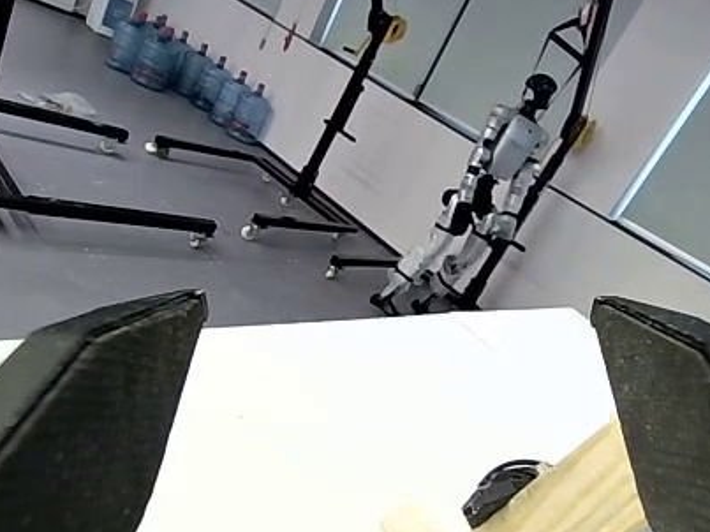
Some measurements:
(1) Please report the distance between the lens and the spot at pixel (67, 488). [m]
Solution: About 0.065 m.
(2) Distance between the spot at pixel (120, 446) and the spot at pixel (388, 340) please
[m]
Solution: approx 0.693 m
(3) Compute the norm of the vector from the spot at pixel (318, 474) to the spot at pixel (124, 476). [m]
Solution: About 0.436 m apart.
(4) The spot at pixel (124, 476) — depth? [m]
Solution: I'd say 0.078 m.
